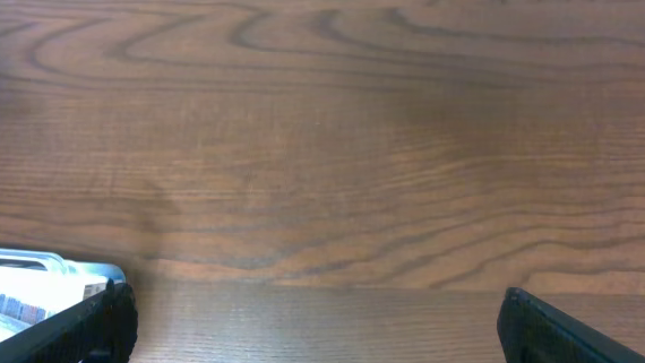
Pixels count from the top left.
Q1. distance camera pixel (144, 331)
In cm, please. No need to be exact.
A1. 33 centimeters

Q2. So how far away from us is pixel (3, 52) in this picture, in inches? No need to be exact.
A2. 16 inches

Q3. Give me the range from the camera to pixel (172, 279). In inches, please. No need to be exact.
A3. 13 inches

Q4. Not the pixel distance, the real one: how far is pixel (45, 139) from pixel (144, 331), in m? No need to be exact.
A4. 0.23 meters

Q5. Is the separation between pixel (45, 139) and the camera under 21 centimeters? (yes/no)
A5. no

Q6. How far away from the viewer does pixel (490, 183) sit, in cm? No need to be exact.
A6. 34 centimeters

